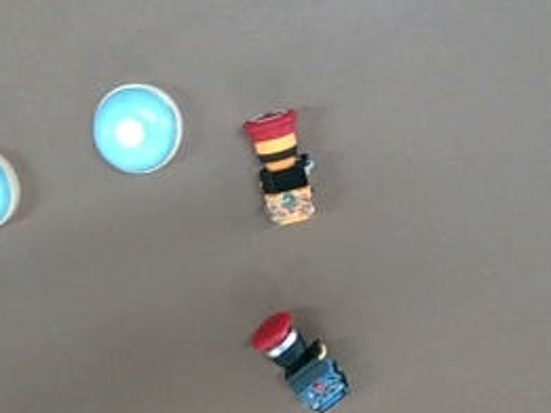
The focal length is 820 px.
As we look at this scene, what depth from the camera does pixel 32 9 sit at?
1.951ft

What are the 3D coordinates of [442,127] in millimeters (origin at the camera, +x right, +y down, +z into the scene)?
(120, -56, 604)

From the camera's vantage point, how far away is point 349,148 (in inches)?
23.95

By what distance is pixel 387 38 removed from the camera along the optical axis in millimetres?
593

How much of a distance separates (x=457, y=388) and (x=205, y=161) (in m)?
0.27

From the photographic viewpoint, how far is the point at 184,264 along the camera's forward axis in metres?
0.63

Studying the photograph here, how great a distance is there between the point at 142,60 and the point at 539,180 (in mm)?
301

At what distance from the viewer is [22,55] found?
0.60m

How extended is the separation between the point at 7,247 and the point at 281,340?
0.737ft

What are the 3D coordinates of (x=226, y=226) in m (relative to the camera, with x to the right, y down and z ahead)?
(-0.037, 0.016, 0.622)

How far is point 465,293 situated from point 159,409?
0.26 meters

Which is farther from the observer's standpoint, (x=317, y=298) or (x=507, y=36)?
(x=317, y=298)

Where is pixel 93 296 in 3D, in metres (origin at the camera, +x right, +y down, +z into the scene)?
(-0.143, 0.071, 0.634)

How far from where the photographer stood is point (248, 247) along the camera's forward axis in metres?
0.62

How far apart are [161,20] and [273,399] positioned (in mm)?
302

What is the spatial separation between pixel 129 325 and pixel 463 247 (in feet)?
0.87

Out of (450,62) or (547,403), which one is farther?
(547,403)

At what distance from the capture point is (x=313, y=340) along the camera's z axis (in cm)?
63.7

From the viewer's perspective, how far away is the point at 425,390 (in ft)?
2.11

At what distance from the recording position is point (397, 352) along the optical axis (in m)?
0.64
